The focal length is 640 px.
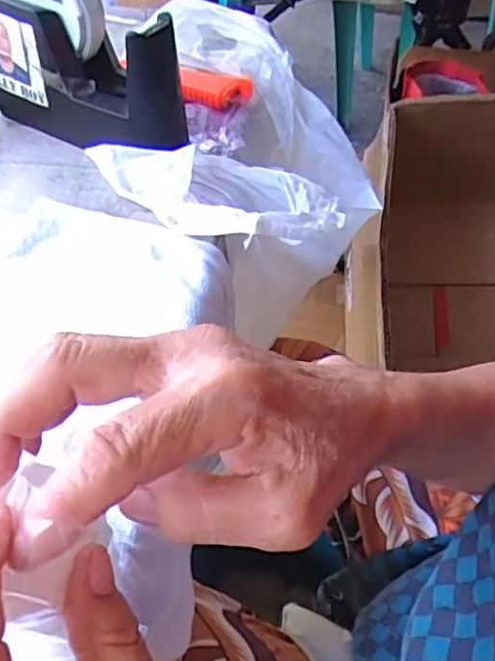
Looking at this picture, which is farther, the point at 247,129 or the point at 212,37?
the point at 212,37

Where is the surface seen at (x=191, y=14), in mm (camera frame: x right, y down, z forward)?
(-53, -302, 607)

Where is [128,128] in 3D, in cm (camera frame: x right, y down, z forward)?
(-9.0, -15.3, 48.1)

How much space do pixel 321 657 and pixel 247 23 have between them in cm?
52.1

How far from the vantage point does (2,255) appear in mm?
428

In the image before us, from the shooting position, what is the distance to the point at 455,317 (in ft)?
3.056

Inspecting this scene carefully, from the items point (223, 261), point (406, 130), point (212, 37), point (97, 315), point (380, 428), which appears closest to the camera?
point (380, 428)

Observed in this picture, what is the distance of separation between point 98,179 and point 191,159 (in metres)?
0.078

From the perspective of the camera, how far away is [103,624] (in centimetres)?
18.6

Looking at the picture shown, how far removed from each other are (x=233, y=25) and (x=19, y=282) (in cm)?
34.2

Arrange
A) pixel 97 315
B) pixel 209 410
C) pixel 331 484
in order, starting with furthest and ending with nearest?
pixel 97 315
pixel 331 484
pixel 209 410

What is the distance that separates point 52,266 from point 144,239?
2.47 inches

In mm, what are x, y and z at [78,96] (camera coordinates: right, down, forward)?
(-130, -179, 487)

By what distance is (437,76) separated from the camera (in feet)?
4.286

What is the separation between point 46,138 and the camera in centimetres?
53.2

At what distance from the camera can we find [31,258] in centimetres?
42.5

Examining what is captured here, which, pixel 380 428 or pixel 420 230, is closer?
pixel 380 428

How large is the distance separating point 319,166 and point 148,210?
19.3 cm

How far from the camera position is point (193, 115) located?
547 mm

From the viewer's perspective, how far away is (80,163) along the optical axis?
0.508m

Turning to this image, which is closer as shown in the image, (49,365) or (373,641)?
(49,365)

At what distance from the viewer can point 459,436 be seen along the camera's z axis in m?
0.287

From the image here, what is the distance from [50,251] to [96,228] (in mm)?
36
